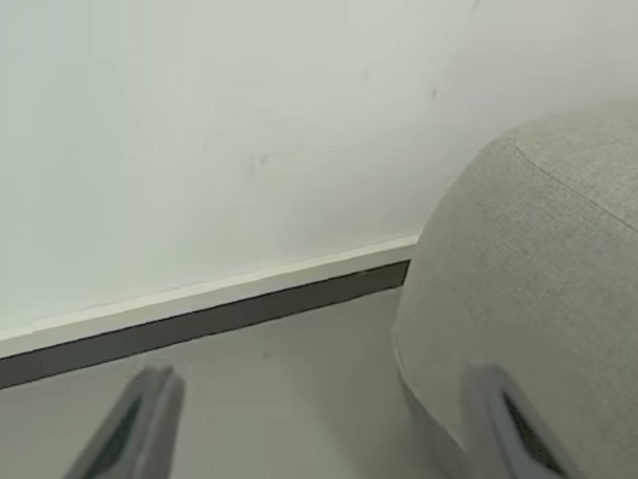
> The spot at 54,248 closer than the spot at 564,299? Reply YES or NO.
NO
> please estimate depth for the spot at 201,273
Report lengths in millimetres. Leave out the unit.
728
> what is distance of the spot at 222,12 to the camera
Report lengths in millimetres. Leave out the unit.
596
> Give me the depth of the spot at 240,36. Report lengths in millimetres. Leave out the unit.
616
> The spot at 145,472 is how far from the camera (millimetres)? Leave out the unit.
83
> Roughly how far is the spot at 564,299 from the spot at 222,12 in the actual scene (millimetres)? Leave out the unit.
361
